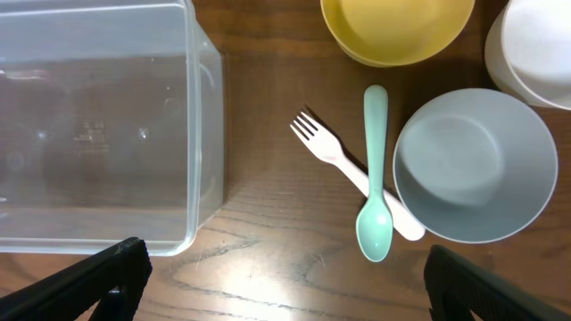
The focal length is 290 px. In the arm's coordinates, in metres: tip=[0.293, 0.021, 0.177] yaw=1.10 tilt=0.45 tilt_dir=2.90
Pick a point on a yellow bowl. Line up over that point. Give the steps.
Yellow bowl: pixel (391, 32)
Where the gripper would land: (304, 197)
Gap right in the picture ~ 0.080 m
Gap up in the picture ~ 0.158 m
Picture right, in the arm's axes = (cos(yaw), sin(yaw)) = (cos(1.10), sin(1.10)) = (0.454, 0.891)
Picture up, in the arm's axes = (-sin(yaw), cos(yaw)) = (-0.891, 0.454)
Move = gap right * picture right + gap up * picture up = 0.080 * (0.454, 0.891) + 0.158 * (-0.891, 0.454) = (-0.104, 0.143) m
New position = tip + move = (0.293, 0.021) + (-0.104, 0.143) = (0.189, 0.164) m
Distance to move = sqrt((-0.104)**2 + 0.143**2) = 0.177 m
Lined up before moving (within 0.02 m)? 0.177 >= 0.02, so no
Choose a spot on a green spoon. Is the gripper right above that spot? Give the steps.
Green spoon: pixel (373, 218)
Where the gripper would land: (304, 197)
Gap right in the picture ~ 0.064 m
Gap up in the picture ~ -0.018 m
Picture right, in the arm's axes = (cos(yaw), sin(yaw)) = (cos(1.10), sin(1.10)) = (0.454, 0.891)
Picture up, in the arm's axes = (-sin(yaw), cos(yaw)) = (-0.891, 0.454)
Move = gap right * picture right + gap up * picture up = 0.064 * (0.454, 0.891) + (-0.018) * (-0.891, 0.454) = (0.045, 0.049) m
New position = tip + move = (0.293, 0.021) + (0.045, 0.049) = (0.338, 0.070) m
Distance to move = sqrt(0.045**2 + 0.049**2) = 0.067 m
Lined up (within 0.02 m)? 0.067 >= 0.02, so no
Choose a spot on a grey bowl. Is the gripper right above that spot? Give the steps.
Grey bowl: pixel (475, 161)
Where the gripper would land: (304, 197)
Gap right in the picture ~ 0.156 m
Gap up in the picture ~ 0.037 m
Picture right, in the arm's axes = (cos(yaw), sin(yaw)) = (cos(1.10), sin(1.10)) = (0.454, 0.891)
Picture up, in the arm's axes = (-sin(yaw), cos(yaw)) = (-0.891, 0.454)
Move = gap right * picture right + gap up * picture up = 0.156 * (0.454, 0.891) + 0.037 * (-0.891, 0.454) = (0.038, 0.156) m
New position = tip + move = (0.293, 0.021) + (0.038, 0.156) = (0.331, 0.177) m
Distance to move = sqrt(0.038**2 + 0.156**2) = 0.161 m
Lined up (within 0.02 m)? 0.161 >= 0.02, so no
